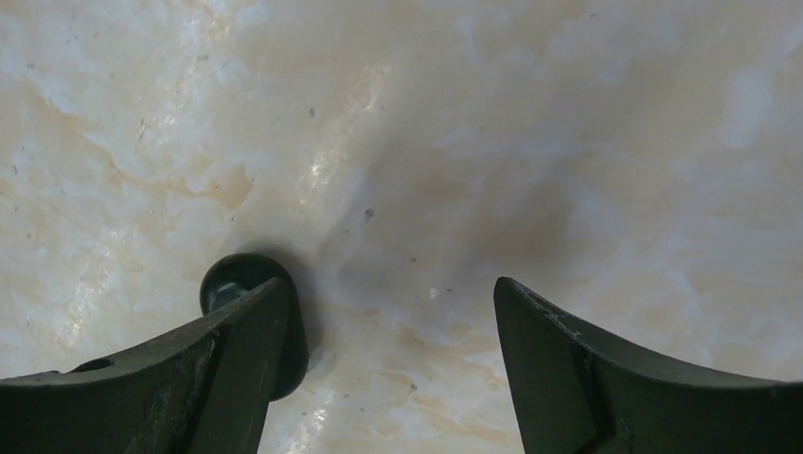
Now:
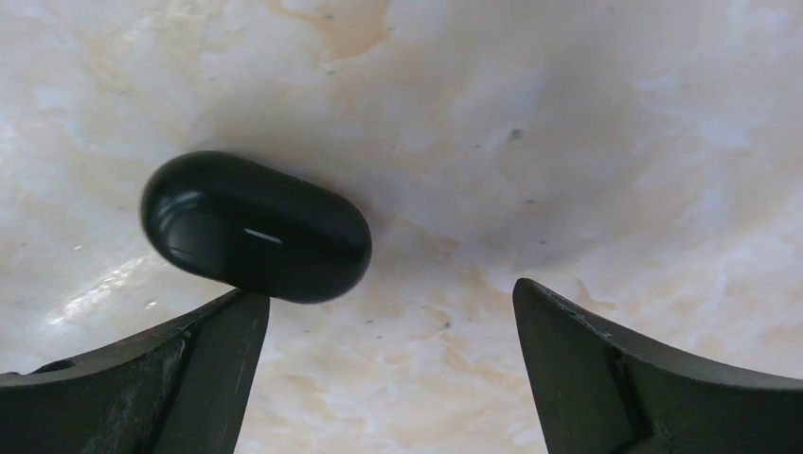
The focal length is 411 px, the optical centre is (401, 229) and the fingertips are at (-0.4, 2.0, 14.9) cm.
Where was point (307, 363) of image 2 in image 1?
[315, 445]
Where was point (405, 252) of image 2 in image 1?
[340, 327]
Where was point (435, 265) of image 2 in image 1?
[370, 333]
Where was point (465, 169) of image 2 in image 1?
[348, 251]
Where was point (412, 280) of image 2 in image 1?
[359, 351]
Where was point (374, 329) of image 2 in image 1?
[354, 402]
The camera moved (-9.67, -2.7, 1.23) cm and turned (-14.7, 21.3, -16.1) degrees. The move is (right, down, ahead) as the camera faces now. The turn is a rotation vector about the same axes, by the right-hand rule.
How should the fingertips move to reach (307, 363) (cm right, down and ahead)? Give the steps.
In image 1: (315, 445)
Lens distortion: small
Without the rotation = (315, 445) rotated by (14.7, -21.3, 16.1) degrees = (101, 294)
Disparity in x = 101 − 307 = -206 px
Pixels from centre = 101 − 401 = -300 px
Depth = (focal length × move right − pixels from centre × move ahead) ÷ disparity = (411 × (-9.67) − (-300) × 1.23) ÷ (-206) = (-3974.37 − (-369)) ÷ (-206) = -3605.37 ÷ (-206) = 17.5 cm
Right of the camera = (x − centre x) × depth ÷ focal length = (307 − 401) × 17.5 ÷ 411 = -4.0 cm
Down from the camera = (y − centre y) × depth ÷ focal length = (363 − 229) × 17.5 ÷ 411 = 5.7 cm
From the fingertips = (right, down, depth) − fingertips = (-4.0, 5.7, 17.5) − (-0.4, 2.0, 14.9) = (-3.6, 3.7, 2.6) cm
Is that point where the fingertips would close? no
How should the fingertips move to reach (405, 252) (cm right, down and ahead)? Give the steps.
In image 1: (340, 327)
Lens distortion: small
Without the rotation = (340, 327) rotated by (14.7, -21.3, 16.1) degrees = (157, 180)
Disparity in x = 157 − 405 = -248 px
Pixels from centre = 157 − 401 = -244 px
Depth = (focal length × move right − pixels from centre × move ahead) ÷ disparity = (411 × (-9.67) − (-244) × 1.23) ÷ (-248) = (-3974.37 − (-300.12)) ÷ (-248) = -3674.25 ÷ (-248) = 14.8 cm
Right of the camera = (x − centre x) × depth ÷ focal length = (405 − 401) × 14.8 ÷ 411 = 0.1 cm
Down from the camera = (y − centre y) × depth ÷ focal length = (252 − 229) × 14.8 ÷ 411 = 0.8 cm
From the fingertips = (right, down, depth) − fingertips = (0.1, 0.8, 14.8) − (-0.4, 2.0, 14.9) = (0.5, -1.2, -0.1) cm
Is that point where the fingertips would close? maybe
